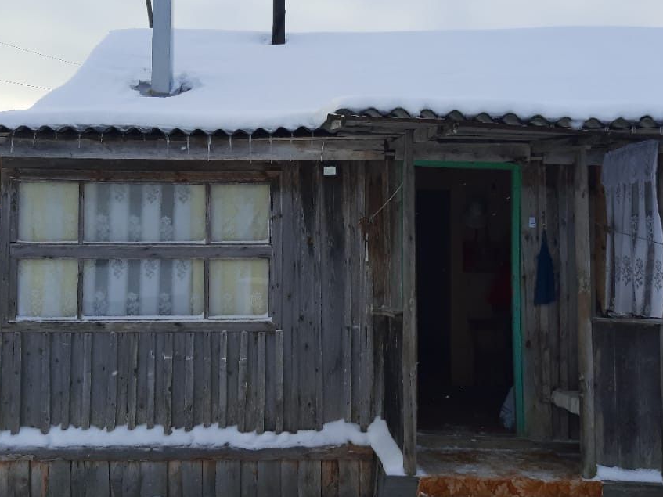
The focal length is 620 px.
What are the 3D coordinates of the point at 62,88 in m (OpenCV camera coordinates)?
(-2.80, -1.66, 6.43)

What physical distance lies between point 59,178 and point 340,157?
2.57 m

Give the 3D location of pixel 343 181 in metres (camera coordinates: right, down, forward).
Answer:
(0.11, -0.62, 5.82)

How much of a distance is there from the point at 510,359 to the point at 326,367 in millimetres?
3667

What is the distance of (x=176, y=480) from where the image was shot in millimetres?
5609

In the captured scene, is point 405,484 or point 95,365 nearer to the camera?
point 405,484

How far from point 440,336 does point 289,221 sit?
5192 millimetres

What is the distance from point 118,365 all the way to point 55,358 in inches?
22.5

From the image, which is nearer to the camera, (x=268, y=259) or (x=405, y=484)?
(x=405, y=484)

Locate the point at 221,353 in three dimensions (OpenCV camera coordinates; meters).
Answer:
(-1.01, 0.96, 5.69)

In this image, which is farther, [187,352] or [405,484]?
[187,352]

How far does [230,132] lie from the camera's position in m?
5.01

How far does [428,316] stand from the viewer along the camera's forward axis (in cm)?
1028

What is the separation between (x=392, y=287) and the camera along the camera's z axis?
5.57 metres

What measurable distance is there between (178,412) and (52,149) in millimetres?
2606

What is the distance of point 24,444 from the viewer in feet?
18.0

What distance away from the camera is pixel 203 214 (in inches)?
228

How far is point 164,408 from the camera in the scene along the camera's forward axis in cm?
563

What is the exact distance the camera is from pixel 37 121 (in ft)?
16.3

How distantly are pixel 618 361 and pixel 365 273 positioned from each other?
7.39 ft

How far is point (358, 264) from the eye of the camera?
5814 mm
